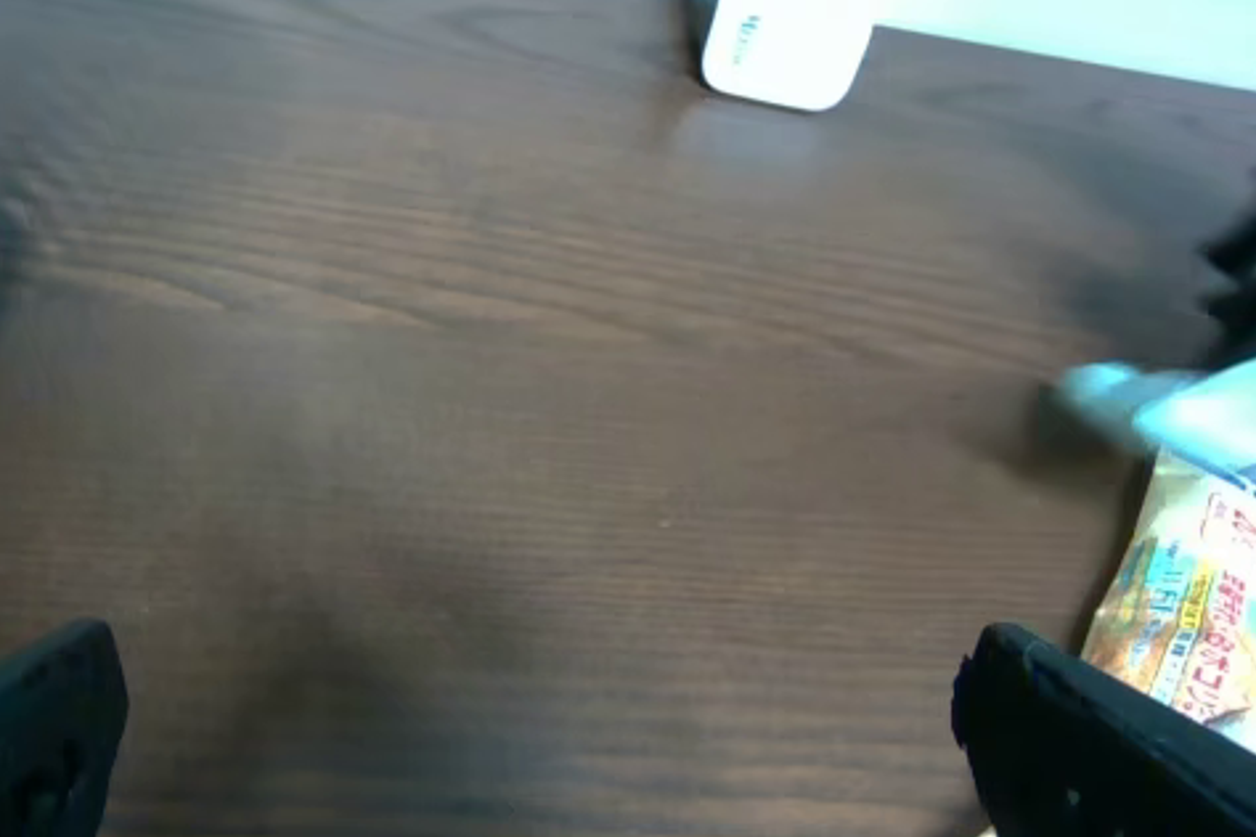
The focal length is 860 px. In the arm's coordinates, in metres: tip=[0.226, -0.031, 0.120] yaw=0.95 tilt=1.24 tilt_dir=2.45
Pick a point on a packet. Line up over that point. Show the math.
Packet: at (1233, 629)
Going straight down, the gripper lands: below the image
Offset right in the image ~ 0.239 m
Offset up in the image ~ 0.082 m
Image right, in the arm's axes = (cos(yaw), sin(yaw)) = (cos(0.95), sin(0.95)) = (0.582, 0.813)
Image up, in the arm's axes = (-sin(yaw), cos(yaw)) = (-0.813, 0.582)
Move = offset right * image right + offset up * image up = 0.239 * (0.582, 0.813) + 0.082 * (-0.813, 0.582) = (0.072, 0.242) m
Goal = tip + move = (0.226, -0.031) + (0.072, 0.242) = (0.298, 0.211) m
Length of the move = sqrt(0.072**2 + 0.242**2) = 0.252 m
Lined up to begin with (within 0.02 m)? 0.252 >= 0.02, so no
